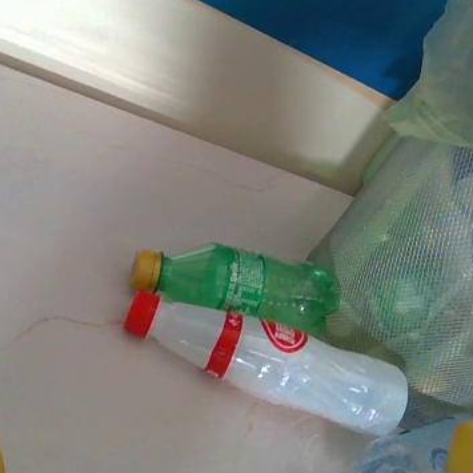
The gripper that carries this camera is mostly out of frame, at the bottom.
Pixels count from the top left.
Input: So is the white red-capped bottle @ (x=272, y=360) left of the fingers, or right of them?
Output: Right, that's it.
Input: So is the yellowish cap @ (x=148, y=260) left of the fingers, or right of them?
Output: Left, that's it.
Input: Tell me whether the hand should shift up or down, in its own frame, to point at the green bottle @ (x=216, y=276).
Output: Move the gripper down.
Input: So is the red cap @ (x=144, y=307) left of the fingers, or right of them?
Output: Left, that's it.
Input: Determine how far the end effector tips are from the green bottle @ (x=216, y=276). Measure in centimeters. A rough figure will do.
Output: Around 29 centimeters, I'd say.
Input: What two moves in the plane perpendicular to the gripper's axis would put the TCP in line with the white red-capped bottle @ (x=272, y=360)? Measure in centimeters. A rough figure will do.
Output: It's 3 centimeters right and 14 centimeters down.
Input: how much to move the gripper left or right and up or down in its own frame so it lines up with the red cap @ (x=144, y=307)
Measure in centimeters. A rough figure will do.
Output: You'd move 5 centimeters left and 11 centimeters down.
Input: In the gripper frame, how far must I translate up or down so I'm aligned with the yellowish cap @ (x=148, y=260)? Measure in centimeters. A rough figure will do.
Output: You'd move 10 centimeters down.
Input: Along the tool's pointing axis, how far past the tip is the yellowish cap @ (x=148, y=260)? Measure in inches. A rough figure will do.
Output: 11 inches more.
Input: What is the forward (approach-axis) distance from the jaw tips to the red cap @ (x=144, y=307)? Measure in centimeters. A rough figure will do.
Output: The red cap @ (x=144, y=307): 23 centimeters.
